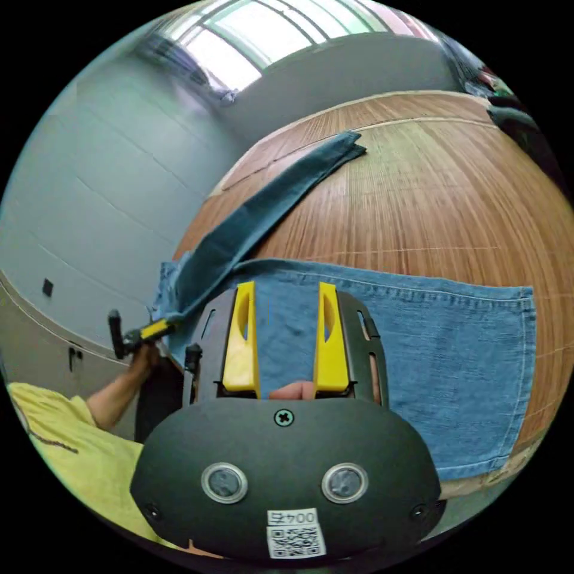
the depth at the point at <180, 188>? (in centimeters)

From where the picture was taken, the point at <180, 188> is about 107.5 cm away.

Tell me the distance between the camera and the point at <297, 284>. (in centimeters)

The depth of the point at <297, 284> is 24.4 cm.

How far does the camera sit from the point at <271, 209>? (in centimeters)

From the look of it, the point at <271, 209> is 35.5 cm from the camera.

